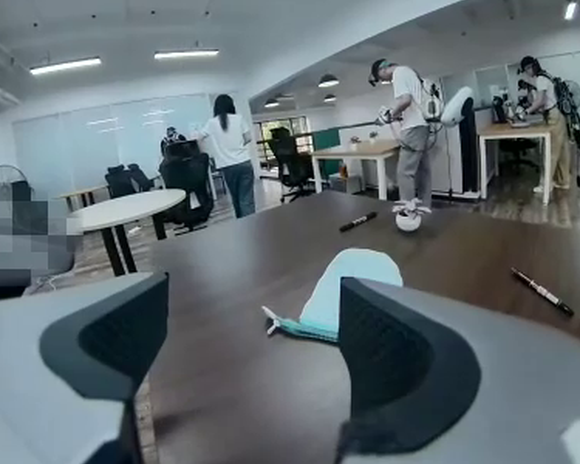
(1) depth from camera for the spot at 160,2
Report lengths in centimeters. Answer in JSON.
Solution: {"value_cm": 212.4}
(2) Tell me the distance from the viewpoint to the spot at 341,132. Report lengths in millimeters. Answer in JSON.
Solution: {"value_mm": 3162}
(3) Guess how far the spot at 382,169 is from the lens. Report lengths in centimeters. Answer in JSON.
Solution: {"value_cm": 203.3}
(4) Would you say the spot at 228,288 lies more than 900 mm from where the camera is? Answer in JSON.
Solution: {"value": false}
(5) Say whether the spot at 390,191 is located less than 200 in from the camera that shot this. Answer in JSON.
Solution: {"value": true}
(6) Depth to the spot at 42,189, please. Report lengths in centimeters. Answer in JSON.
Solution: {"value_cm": 297.3}
